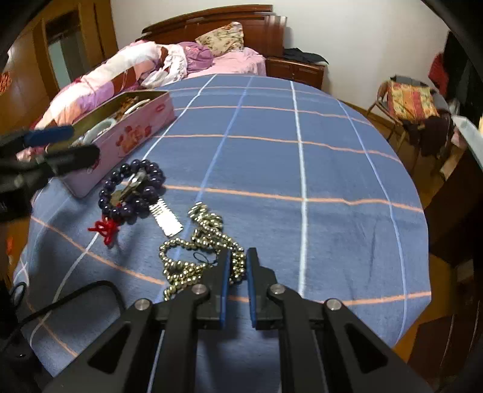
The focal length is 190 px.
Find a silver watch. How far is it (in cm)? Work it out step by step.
Pixel: (167, 219)
Edges: (157, 224), (173, 212)
Apparent size = √((173 − 157)² + (224 − 212)²) = 20 px
Actual size ≈ 1.7 cm
Distance = focal length × actual size ÷ apparent size = 190 × 1.7 ÷ 20 = 16.1 cm
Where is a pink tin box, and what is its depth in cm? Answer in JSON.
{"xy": [127, 139], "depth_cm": 20.2}
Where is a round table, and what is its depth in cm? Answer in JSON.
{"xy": [332, 166], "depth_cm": 17.5}
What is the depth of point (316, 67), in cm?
114.0
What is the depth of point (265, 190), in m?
0.16
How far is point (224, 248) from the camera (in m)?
0.12
